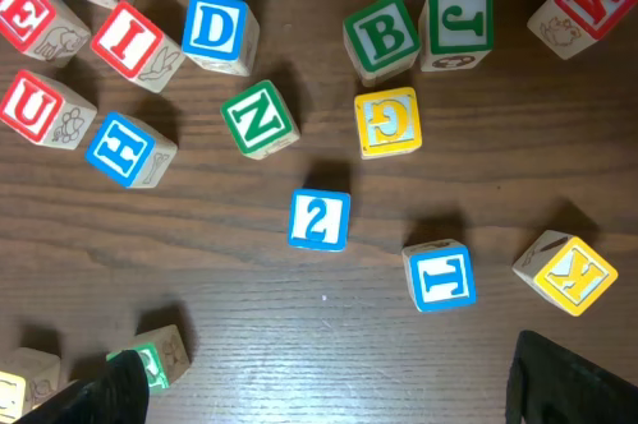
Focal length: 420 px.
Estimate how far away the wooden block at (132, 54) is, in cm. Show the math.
Actual span ~ 3.0 cm
Edges: (118, 72), (156, 27)
Span in the image = sqrt((156 - 118)**2 + (72 - 27)**2) = 59 px
Depth = focal length * actual span / span in the image = 420 * 3.0 / 59 = 21.4 cm
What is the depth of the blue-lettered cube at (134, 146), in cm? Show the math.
Actual span ~ 3.3 cm
Edges: (114, 179), (147, 126)
Span in the image = sqrt((147 - 114)**2 + (179 - 126)**2) = 62 px
Depth = focal length * actual span / span in the image = 420 * 3.3 / 62 = 22.4 cm
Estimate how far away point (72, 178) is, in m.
0.25
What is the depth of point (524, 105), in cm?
22.8
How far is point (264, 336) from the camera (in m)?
0.25
